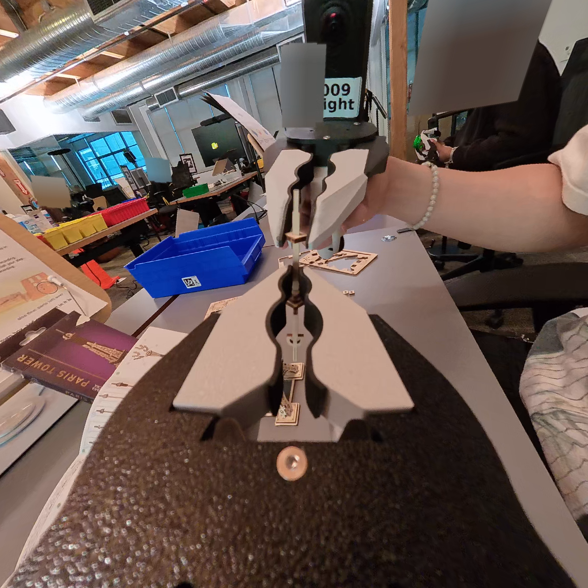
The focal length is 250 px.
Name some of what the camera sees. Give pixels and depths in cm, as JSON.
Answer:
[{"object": "small square plate", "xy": [295, 237], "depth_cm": 13.1}, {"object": "grey table", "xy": [397, 302], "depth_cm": 39.6}]

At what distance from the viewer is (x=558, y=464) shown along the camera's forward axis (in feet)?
0.646

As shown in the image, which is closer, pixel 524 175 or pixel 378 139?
pixel 378 139

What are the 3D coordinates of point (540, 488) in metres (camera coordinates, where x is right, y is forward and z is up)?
(0.181, 0.180, -0.143)

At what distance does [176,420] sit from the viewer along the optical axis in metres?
0.062

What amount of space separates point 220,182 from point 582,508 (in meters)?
4.392

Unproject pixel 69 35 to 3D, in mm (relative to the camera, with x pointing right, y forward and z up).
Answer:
(-2729, 3005, 3147)

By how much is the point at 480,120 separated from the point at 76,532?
50.77 inches

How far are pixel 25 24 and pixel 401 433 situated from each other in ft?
21.697

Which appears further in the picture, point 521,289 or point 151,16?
point 151,16

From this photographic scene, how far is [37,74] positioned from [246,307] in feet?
19.755

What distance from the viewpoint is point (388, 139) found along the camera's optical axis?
4.015 metres

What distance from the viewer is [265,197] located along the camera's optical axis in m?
1.554

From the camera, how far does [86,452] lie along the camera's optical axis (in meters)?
0.272

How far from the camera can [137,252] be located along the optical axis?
2324 mm

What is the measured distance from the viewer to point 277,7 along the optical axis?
4.117 m

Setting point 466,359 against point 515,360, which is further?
point 515,360

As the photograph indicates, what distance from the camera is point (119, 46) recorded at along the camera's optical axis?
4.668 m
